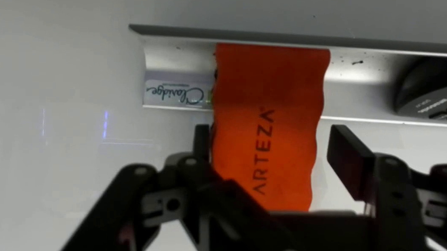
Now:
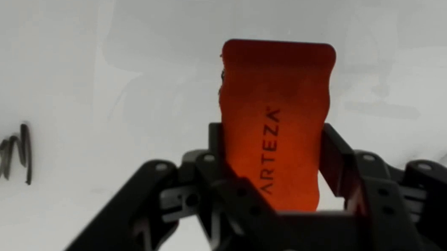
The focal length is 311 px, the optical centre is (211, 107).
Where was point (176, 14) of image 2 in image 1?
out of view
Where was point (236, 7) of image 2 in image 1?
out of view
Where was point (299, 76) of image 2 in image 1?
moved
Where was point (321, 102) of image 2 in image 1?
moved
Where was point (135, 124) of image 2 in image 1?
out of view
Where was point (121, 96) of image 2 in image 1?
out of view
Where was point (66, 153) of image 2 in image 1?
out of view
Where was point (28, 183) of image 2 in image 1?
out of view
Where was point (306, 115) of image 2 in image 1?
moved
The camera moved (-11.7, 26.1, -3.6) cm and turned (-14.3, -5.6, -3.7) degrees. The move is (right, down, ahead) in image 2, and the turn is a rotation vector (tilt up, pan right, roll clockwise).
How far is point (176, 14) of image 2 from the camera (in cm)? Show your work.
Match in image 1: out of view, so can't triangulate
Depth by eye ≈ 28.1 cm
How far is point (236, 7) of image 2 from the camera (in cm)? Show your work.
Match in image 1: out of view, so can't triangulate
Depth by eye ≈ 28.4 cm
